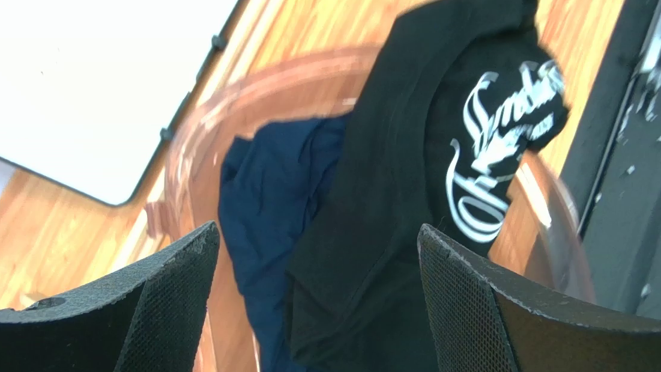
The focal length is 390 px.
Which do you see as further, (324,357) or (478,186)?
(324,357)

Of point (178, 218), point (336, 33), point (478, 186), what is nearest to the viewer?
point (478, 186)

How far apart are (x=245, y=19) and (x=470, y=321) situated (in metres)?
0.522

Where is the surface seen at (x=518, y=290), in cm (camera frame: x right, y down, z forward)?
(4.2, 2.3, 8.8)

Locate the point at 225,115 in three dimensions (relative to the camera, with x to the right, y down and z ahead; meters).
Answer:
(-0.115, -0.077, 0.421)

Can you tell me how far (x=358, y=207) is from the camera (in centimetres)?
32.7

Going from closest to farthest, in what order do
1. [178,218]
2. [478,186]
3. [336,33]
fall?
[478,186] → [178,218] → [336,33]

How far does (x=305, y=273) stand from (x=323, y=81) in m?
0.202

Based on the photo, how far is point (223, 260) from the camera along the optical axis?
42.3 centimetres

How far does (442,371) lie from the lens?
0.385ft

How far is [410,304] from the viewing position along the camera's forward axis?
0.320 metres

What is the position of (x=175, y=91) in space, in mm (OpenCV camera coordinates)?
(-208, -127, 514)

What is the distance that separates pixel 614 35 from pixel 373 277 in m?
0.424

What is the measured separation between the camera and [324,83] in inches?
16.31

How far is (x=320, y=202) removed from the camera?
442mm

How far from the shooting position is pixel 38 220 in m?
0.553

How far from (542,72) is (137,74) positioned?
46.3 cm

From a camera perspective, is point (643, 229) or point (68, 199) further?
point (68, 199)

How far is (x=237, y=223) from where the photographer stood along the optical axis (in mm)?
432

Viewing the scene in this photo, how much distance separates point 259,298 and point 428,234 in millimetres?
314

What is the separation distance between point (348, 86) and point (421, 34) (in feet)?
0.346

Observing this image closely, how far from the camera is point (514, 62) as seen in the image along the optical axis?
31.7 centimetres

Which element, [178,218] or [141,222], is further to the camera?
[141,222]
